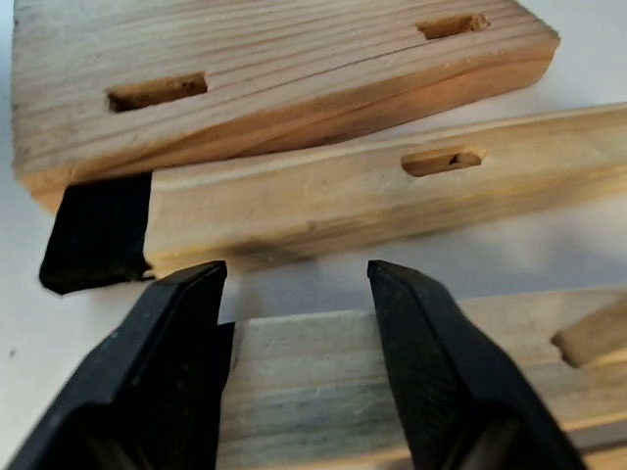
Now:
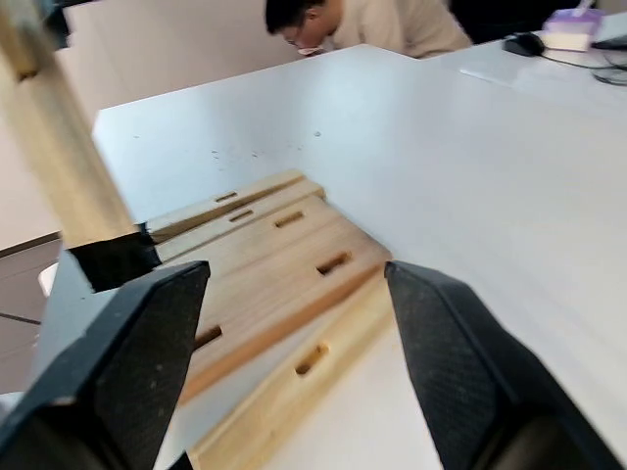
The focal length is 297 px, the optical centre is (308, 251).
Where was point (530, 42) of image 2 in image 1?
out of view
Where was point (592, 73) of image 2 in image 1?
out of view
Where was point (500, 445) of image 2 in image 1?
on the gripper
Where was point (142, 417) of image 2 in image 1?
on the gripper
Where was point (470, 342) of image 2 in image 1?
on the gripper
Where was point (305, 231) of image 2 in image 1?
out of view
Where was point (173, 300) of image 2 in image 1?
on the gripper
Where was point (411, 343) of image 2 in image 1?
on the gripper
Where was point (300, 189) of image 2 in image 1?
out of view
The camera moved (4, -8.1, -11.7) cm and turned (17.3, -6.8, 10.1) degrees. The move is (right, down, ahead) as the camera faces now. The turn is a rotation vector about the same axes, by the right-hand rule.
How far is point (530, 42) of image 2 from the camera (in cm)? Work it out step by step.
Match in image 1: out of view, so can't triangulate
Estimated depth: about 64.1 cm
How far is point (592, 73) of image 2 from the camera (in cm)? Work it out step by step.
Match in image 1: out of view, so can't triangulate
Estimated depth: about 53.0 cm
